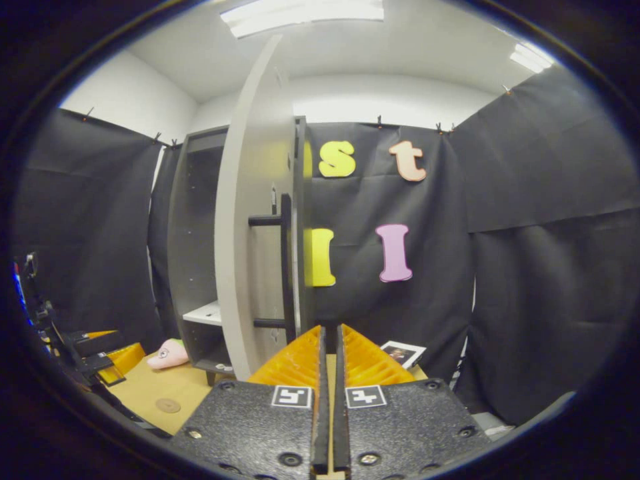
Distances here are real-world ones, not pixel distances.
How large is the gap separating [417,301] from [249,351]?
81.3cm

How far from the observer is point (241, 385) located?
0.06 m

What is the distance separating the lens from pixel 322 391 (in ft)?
0.21

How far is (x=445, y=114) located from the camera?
2.772 feet

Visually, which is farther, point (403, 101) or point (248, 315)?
point (403, 101)

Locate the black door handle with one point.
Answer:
[285, 264]

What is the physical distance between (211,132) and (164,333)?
112.9cm

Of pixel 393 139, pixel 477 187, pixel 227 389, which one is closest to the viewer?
pixel 227 389

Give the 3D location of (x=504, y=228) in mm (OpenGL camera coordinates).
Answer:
(650, 53, -554)

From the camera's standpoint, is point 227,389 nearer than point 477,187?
Yes

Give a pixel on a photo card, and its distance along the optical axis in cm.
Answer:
(403, 353), 56.4 cm

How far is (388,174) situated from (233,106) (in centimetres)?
131.4

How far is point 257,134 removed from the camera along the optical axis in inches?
6.19

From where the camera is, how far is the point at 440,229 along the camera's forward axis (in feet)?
2.55

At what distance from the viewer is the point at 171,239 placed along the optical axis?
41.1cm

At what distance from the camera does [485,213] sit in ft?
2.12

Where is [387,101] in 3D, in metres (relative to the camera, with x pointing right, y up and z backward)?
(0.361, 0.871, -0.914)

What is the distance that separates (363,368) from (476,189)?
911 mm

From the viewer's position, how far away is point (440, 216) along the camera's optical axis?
786 millimetres
